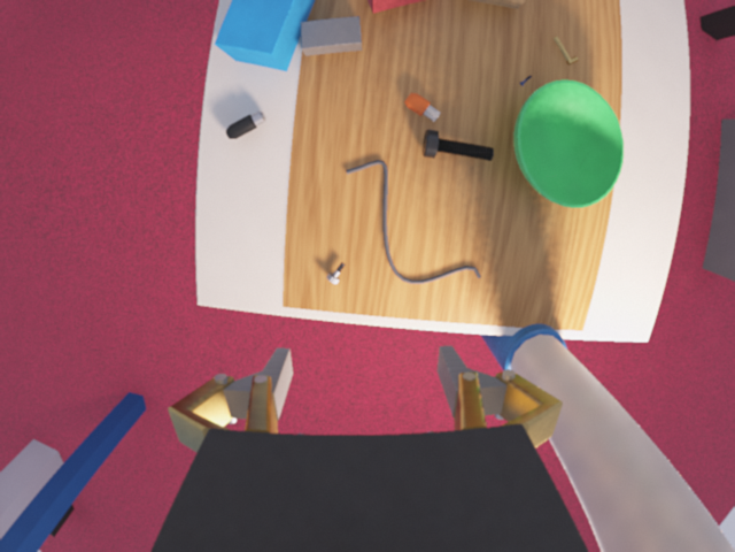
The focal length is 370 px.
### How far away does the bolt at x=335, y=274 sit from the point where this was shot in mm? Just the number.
410

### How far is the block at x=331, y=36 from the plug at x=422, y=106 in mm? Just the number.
122

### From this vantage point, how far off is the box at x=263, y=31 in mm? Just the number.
287

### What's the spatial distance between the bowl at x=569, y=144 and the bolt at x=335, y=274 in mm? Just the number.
317

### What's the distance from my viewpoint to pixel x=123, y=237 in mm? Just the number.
1292

